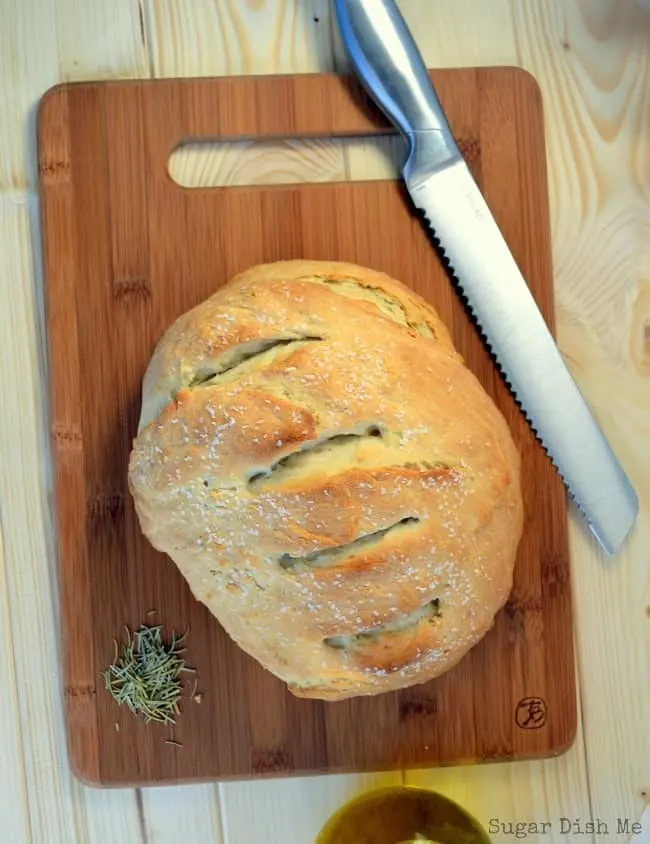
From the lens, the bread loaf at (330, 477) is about 58cm away.
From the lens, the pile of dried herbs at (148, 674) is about 66cm away.
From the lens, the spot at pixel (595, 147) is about 69cm away.
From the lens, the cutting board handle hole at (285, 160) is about 68cm away.
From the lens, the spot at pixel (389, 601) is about 59cm away.
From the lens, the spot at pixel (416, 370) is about 59cm away.
